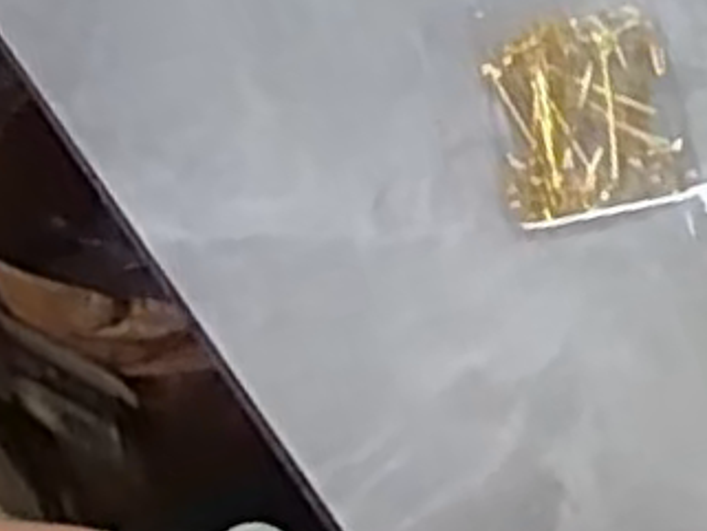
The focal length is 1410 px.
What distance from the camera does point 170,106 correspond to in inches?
18.19

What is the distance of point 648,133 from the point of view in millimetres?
419

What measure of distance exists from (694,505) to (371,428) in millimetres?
93

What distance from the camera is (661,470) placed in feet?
1.260

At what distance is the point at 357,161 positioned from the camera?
444mm

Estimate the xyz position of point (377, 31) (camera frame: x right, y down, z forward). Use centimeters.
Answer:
(0.8, -7.5, 45.8)

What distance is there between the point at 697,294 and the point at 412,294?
8.4 cm

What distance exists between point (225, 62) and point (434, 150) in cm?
7.6

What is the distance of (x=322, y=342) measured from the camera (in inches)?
16.62

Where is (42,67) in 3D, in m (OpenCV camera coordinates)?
(-0.099, -0.065, 0.480)

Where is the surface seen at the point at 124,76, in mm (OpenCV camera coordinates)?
(-72, -61, 472)

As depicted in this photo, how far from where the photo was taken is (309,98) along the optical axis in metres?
0.454

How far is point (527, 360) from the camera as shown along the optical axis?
0.404 m

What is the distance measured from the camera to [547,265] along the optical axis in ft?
1.365

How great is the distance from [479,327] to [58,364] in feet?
1.488

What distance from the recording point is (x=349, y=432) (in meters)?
0.408
